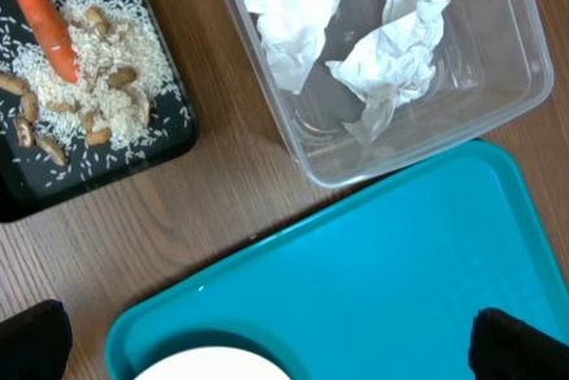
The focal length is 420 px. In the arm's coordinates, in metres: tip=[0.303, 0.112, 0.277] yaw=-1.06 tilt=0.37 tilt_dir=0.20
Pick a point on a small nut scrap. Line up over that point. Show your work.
Small nut scrap: at (12, 83)
Spot straight below the gripper: (233, 179)
Error right in the image ≈ -0.180 m
Error up in the image ≈ 0.079 m
Image right, in the arm's axes = (cos(yaw), sin(yaw)) = (cos(-1.06), sin(-1.06)) = (0.489, -0.872)
Image up, in the arm's axes = (-sin(yaw), cos(yaw)) = (0.872, 0.489)
Move = error right × image right + error up × image up = -0.180 × (0.489, -0.872) + 0.079 × (0.872, 0.489) = (-0.019, 0.196) m
Target = tip + move = (0.303, 0.112) + (-0.019, 0.196) = (0.284, 0.308) m
Length of the move = √((-0.019)² + 0.196²) = 0.197 m
Lined up before moving (within 0.02 m)? 0.197 ≥ 0.02, so no
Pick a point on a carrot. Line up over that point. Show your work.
Carrot: at (46, 22)
Spot straight below the gripper: (233, 179)
Error right in the image ≈ -0.144 m
Error up in the image ≈ 0.124 m
Image right, in the arm's axes = (cos(yaw), sin(yaw)) = (cos(-1.06), sin(-1.06)) = (0.489, -0.872)
Image up, in the arm's axes = (-sin(yaw), cos(yaw)) = (0.872, 0.489)
Move = error right × image right + error up × image up = -0.144 × (0.489, -0.872) + 0.124 × (0.872, 0.489) = (0.038, 0.186) m
Target = tip + move = (0.303, 0.112) + (0.038, 0.186) = (0.341, 0.298) m
Length of the move = √(0.038² + 0.186²) = 0.190 m
Lined up before moving (within 0.02 m)? 0.190 ≥ 0.02, so no
